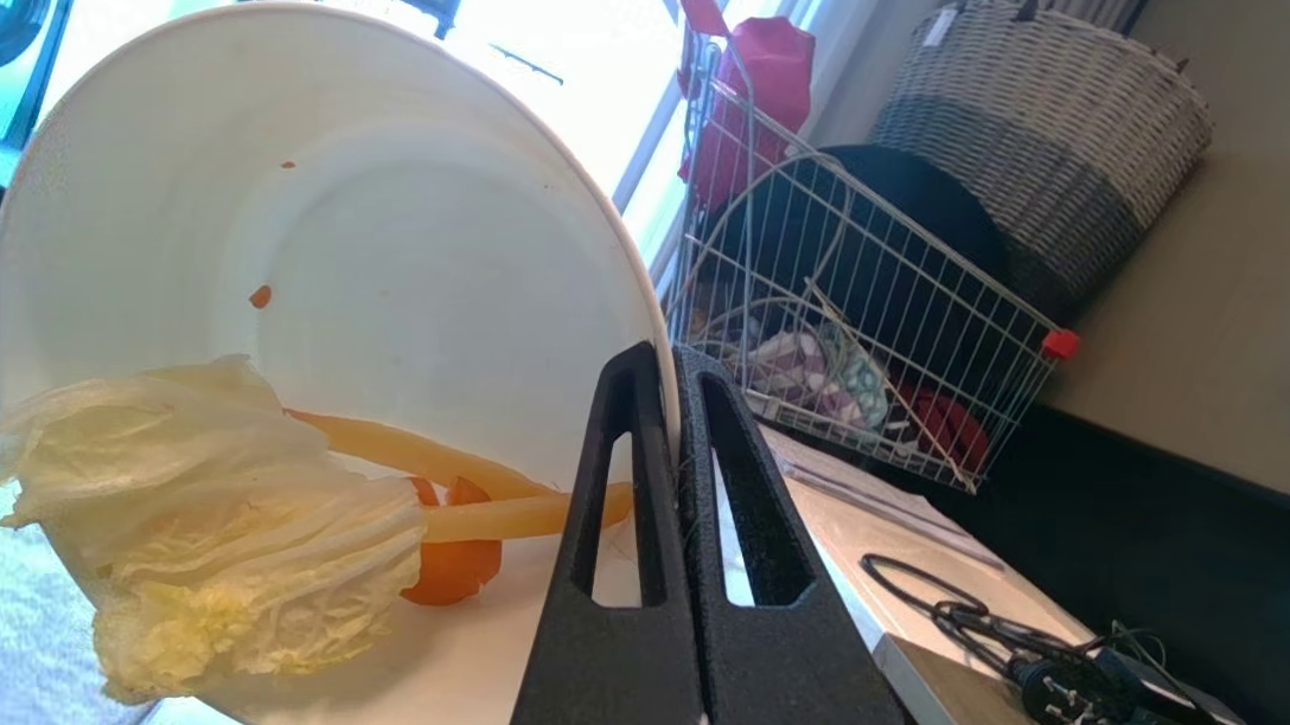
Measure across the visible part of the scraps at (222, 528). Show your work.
Actual size ≈ 6.0 cm
Edge pixels: (191, 367), (251, 672)
Size in pixels = √((251 - 191)² + (672 - 367)²) = 311 px
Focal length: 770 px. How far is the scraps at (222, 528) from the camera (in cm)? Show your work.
Distance = focal length · actual size / size in pixels = 770 · 6.0 / 311 = 14.9 cm
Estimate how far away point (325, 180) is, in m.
0.15
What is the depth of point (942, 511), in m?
1.01
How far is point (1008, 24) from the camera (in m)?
0.92
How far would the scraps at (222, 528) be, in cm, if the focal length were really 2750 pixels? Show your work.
Distance = focal length · actual size / size in pixels = 2750 · 6.0 / 311 = 53.1 cm
